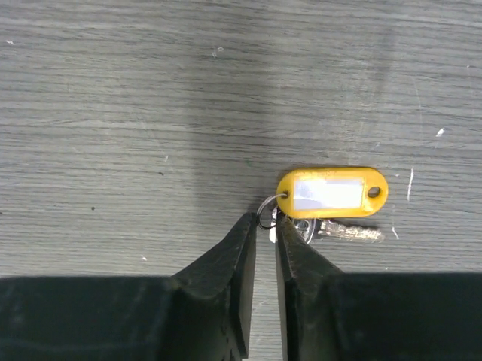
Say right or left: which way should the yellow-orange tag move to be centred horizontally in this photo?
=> Left.
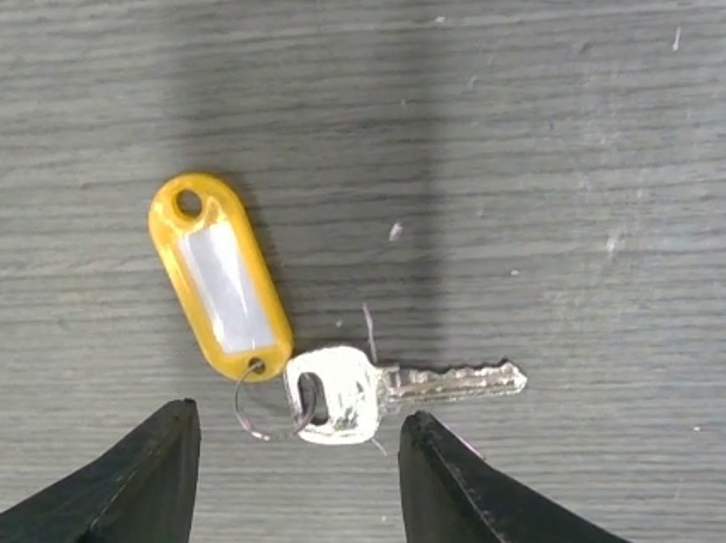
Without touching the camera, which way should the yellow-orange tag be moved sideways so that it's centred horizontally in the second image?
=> Right.
